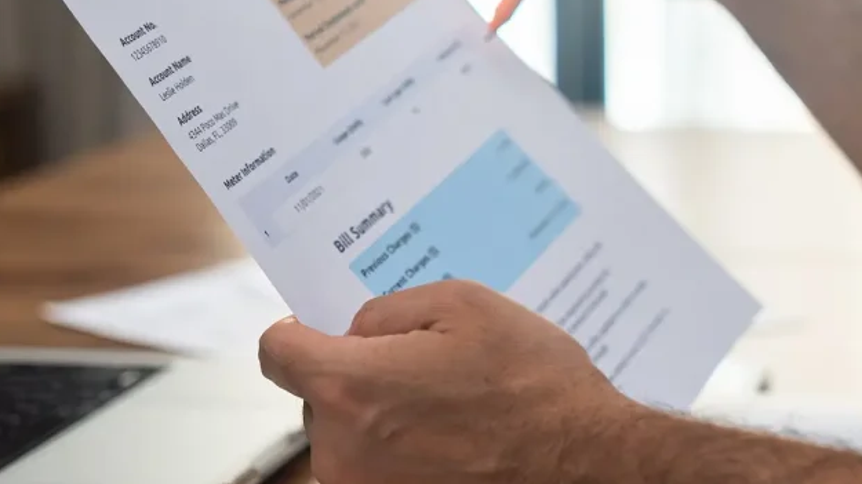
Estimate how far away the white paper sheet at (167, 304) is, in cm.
101.5
